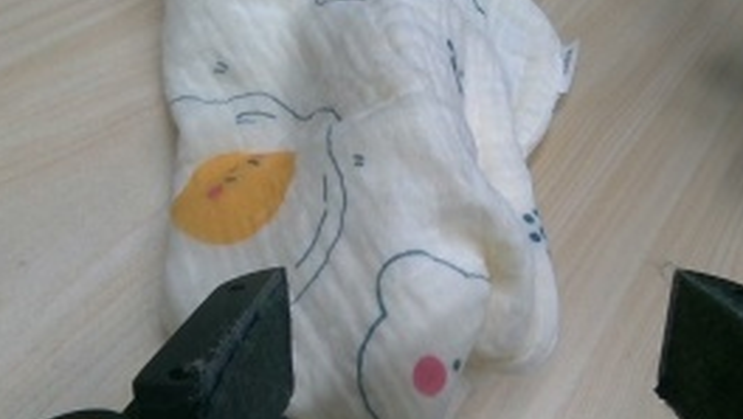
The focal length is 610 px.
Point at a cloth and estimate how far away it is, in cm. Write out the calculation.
Position in the image: (370, 66)
Edges: (175, 196), (530, 196)
Apparent size = 530 − 175 = 355 px
Actual size ≈ 9.8 cm
Depth = focal length × actual size / apparent size = 610 × 9.8 / 355 = 16.8 cm
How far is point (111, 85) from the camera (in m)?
0.178
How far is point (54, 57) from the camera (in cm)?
17.4
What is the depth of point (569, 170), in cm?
23.5
